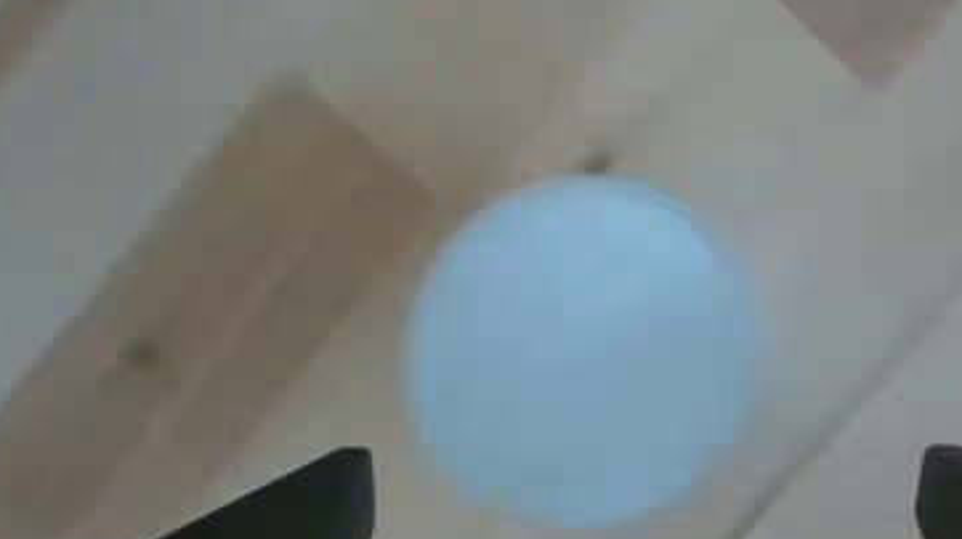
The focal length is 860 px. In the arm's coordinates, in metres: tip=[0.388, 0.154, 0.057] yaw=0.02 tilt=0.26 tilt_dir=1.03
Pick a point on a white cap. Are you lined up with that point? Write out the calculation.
White cap: pixel (583, 349)
Going straight down, the gripper lands at: (648, 475)
Gap right in the image ~ -0.009 m
Gap up in the image ~ 0.016 m
Image right, in the arm's axes = (cos(yaw), sin(yaw)) = (cos(0.02), sin(0.02)) = (1.000, 0.020)
Image up, in the arm's axes = (-sin(yaw), cos(yaw)) = (-0.020, 1.000)
Move = gap right * image right + gap up * image up = -0.009 * (1.000, 0.020) + 0.016 * (-0.020, 1.000) = (-0.009, 0.016) m
Target = tip + move = (0.388, 0.154) + (-0.009, 0.016) = (0.379, 0.170) m
Distance to move = sqrt((-0.009)**2 + 0.016**2) = 0.018 m
Lined up (within 0.02 m)? 0.018 < 0.02, so yes
